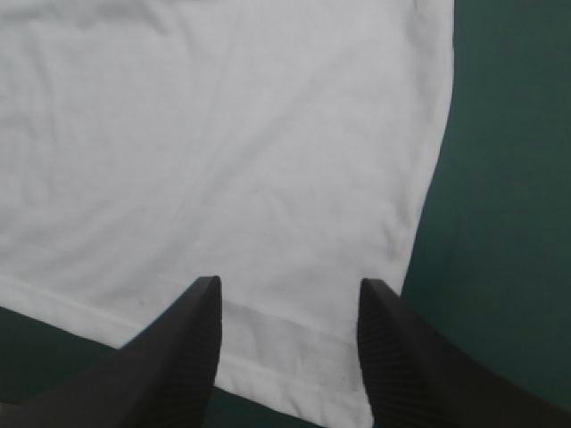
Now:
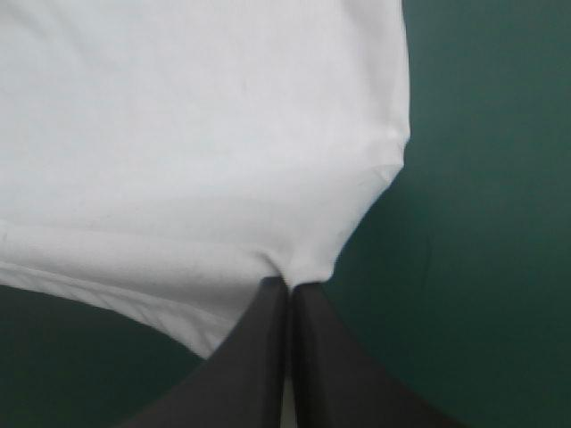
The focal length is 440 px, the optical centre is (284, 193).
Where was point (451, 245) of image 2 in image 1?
[477, 229]
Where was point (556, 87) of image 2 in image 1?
out of view
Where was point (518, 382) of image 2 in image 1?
[532, 373]
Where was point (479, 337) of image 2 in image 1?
[496, 322]
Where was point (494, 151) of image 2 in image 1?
[525, 145]
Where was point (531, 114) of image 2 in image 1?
[561, 115]
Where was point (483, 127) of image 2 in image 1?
[516, 122]
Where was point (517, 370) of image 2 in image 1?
[531, 360]
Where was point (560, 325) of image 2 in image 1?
out of view
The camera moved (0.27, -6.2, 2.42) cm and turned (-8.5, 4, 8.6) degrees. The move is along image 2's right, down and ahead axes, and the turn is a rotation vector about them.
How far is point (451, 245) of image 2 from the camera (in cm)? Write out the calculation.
Same point in image 1: (477, 229)
Lens distortion: small
Corrected for the turn = (477, 229) rotated by (8.5, -4, -8.6) degrees = (440, 137)
Shift in y = 137 − 245 = -108 px
Pixels from centre = 137 − 193 = -56 px
Depth = (focal length × move down − pixels from centre × move ahead) ÷ shift = (440 × (-6.2) − (-56) × 2.42) ÷ (-108) = (-2728 − (-135.52)) ÷ (-108) = -2592.48 ÷ (-108) = 24.0 cm
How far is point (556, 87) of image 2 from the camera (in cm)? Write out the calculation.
Same point in image 1: out of view, so can't triangulate
Depth by eye ≈ 22.0 cm
